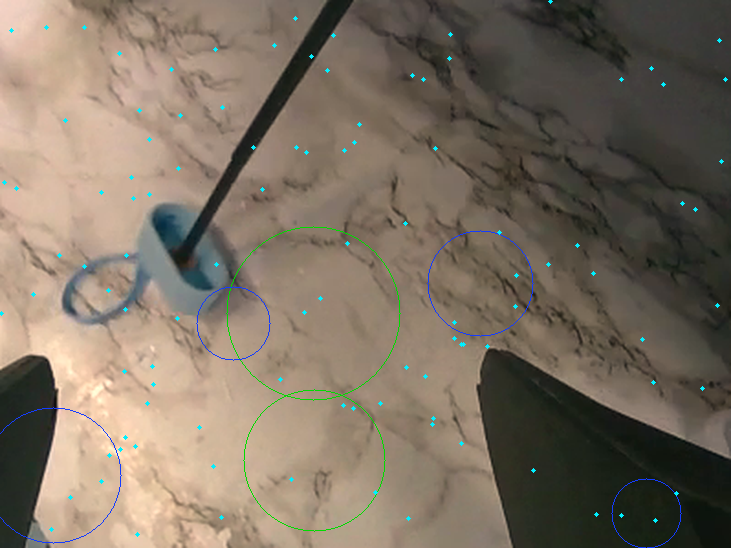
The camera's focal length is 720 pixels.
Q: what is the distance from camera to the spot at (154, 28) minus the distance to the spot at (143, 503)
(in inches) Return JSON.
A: {"value_in": 3.3}
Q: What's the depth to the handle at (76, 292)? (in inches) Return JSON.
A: {"value_in": 14.5}
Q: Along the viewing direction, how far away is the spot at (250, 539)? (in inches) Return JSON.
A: {"value_in": 12.9}
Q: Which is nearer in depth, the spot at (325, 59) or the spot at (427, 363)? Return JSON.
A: {"value": "spot at (427, 363)"}
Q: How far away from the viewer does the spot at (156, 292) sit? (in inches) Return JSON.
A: {"value_in": 14.4}
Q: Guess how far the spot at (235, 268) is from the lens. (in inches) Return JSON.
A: {"value_in": 14.5}
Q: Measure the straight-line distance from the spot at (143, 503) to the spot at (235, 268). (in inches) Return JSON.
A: {"value_in": 4.9}
